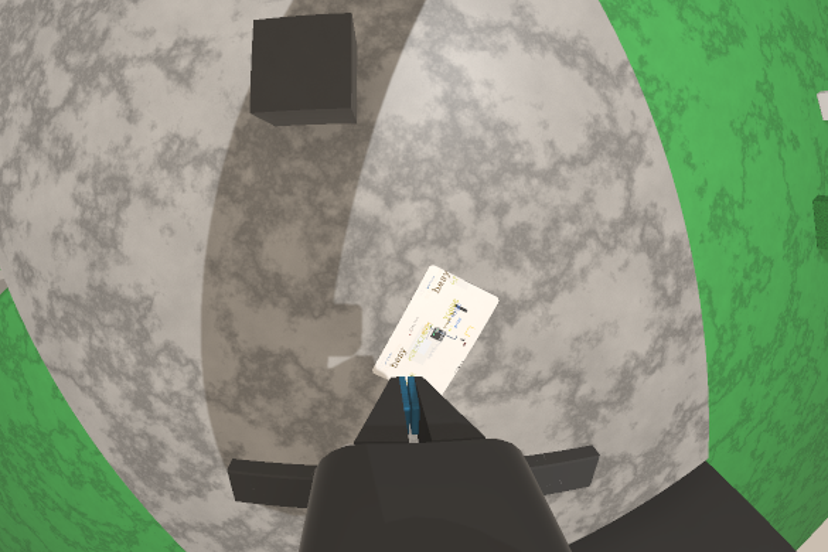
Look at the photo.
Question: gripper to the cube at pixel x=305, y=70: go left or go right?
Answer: left

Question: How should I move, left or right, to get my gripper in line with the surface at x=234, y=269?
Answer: left

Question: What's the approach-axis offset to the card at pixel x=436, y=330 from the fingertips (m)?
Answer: 0.117

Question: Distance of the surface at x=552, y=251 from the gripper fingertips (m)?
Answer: 0.163

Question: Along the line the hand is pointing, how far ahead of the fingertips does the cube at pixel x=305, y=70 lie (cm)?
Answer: 6.5

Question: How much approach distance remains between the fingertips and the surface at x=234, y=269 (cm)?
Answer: 11.8

